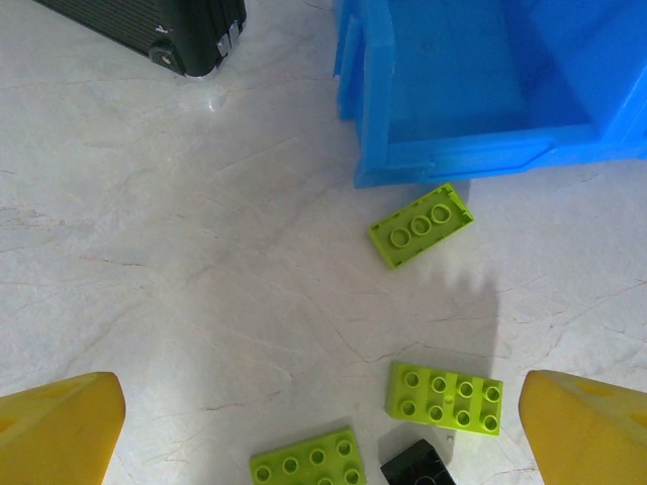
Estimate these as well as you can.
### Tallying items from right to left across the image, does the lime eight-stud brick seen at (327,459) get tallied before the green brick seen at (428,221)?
No.

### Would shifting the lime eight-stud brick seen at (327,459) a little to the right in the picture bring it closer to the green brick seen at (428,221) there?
Yes.

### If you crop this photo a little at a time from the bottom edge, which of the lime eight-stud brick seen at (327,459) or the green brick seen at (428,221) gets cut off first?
The lime eight-stud brick.

